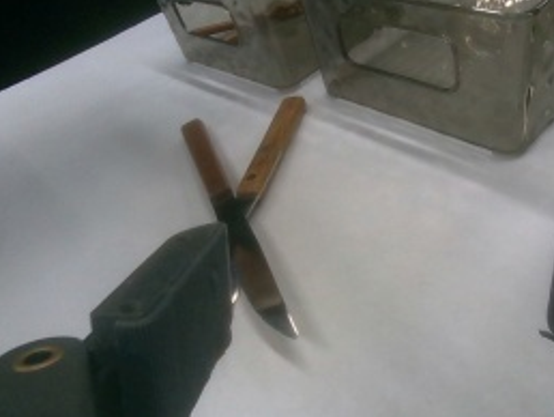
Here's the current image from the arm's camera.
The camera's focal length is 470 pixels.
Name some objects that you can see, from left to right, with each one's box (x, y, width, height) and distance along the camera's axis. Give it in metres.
1. wooden handle knife: [183, 120, 51, 84]; 0.267 m
2. wooden handle knife: [236, 97, 69, 105]; 0.305 m

